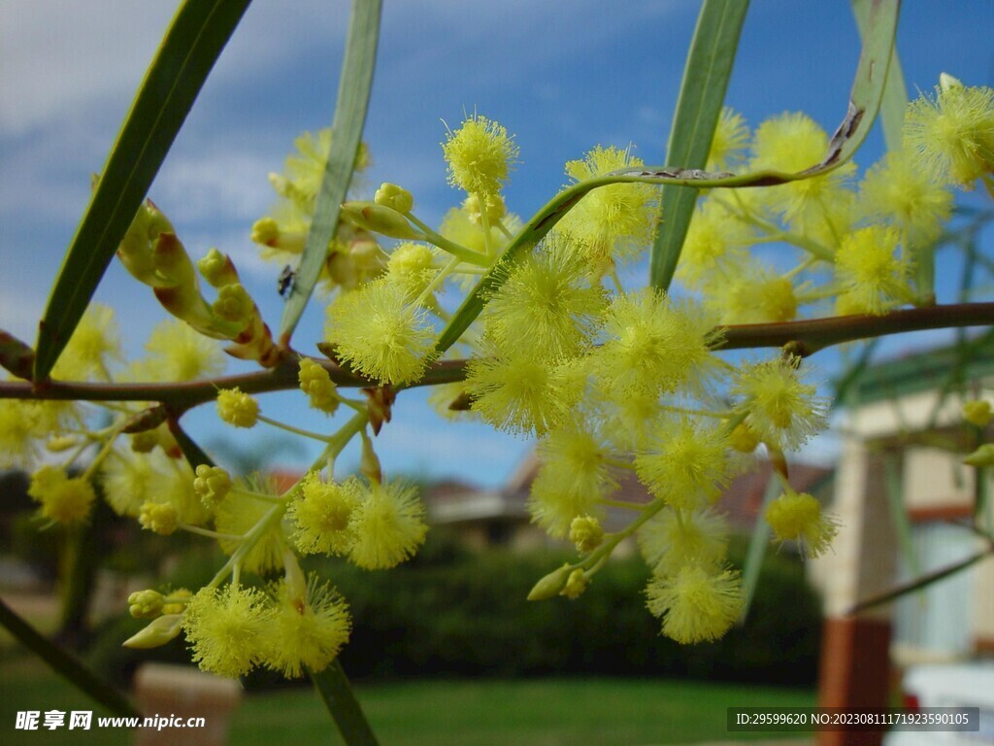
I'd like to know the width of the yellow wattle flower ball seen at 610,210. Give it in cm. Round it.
1
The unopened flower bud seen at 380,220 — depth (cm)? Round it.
16
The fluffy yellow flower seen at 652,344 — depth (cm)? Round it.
16
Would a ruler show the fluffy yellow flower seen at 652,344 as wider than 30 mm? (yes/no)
No.
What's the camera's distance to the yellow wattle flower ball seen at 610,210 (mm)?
161
